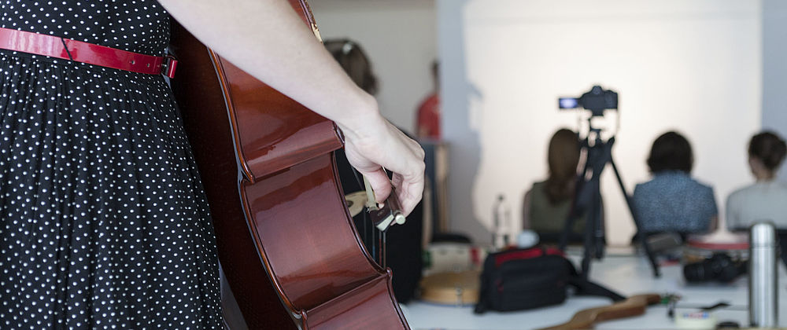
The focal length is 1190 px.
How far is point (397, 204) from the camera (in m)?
2.08
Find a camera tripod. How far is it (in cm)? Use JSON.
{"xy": [593, 201], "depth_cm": 373.0}
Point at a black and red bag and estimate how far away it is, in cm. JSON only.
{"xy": [531, 280], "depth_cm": 329.7}
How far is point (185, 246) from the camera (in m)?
2.01
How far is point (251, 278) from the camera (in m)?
2.23
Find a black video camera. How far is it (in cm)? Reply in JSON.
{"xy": [714, 269], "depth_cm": 351.6}
